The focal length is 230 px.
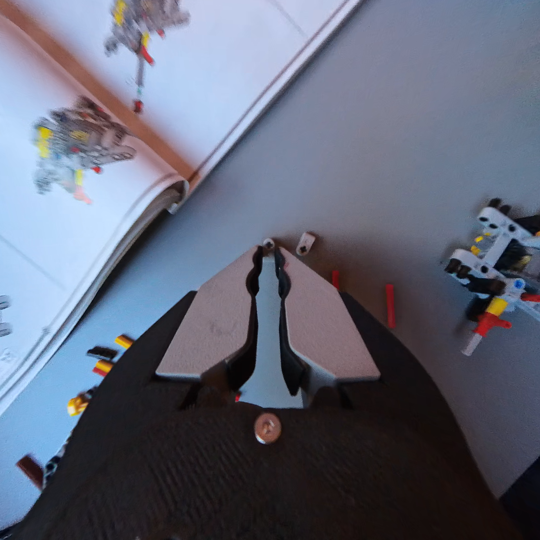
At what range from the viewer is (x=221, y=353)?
70 mm

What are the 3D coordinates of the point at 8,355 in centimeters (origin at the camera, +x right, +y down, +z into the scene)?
(-17.2, 5.6, 14.9)

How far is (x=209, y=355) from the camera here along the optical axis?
69 mm

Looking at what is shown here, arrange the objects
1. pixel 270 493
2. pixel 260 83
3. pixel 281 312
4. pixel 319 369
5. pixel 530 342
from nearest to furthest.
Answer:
pixel 270 493 → pixel 319 369 → pixel 281 312 → pixel 260 83 → pixel 530 342

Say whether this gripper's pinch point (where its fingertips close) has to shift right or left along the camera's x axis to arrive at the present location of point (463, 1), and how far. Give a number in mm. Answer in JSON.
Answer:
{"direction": "right", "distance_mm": 127}

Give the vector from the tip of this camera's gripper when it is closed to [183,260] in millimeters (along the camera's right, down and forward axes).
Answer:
(-59, 8, 2)

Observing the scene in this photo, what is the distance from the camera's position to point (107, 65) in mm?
138

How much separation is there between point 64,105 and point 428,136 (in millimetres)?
214

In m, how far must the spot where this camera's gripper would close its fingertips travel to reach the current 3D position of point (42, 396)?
0.187

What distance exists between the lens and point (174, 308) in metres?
0.087

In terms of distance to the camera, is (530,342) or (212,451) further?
(530,342)

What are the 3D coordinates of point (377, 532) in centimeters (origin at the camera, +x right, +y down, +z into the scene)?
(1.8, 4.3, 3.7)

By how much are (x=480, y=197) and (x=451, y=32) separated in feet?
0.361

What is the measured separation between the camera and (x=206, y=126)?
144 mm

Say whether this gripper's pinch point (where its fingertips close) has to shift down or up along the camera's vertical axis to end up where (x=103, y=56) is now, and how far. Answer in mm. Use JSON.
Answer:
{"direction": "up", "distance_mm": 114}

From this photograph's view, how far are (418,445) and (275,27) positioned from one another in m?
0.212

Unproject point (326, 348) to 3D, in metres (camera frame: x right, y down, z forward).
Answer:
(0.018, 0.025, 0.072)

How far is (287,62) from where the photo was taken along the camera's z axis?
0.143 m

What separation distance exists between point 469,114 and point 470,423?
0.226 meters

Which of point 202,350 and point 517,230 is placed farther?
point 517,230

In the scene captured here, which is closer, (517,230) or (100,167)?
(100,167)

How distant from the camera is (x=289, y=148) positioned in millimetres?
152

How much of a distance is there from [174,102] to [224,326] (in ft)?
0.479

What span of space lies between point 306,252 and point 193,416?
11.8cm

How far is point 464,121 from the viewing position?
15.5 centimetres

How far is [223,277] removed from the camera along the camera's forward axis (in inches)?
4.09

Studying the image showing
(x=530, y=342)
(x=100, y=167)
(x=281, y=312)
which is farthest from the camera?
(x=530, y=342)
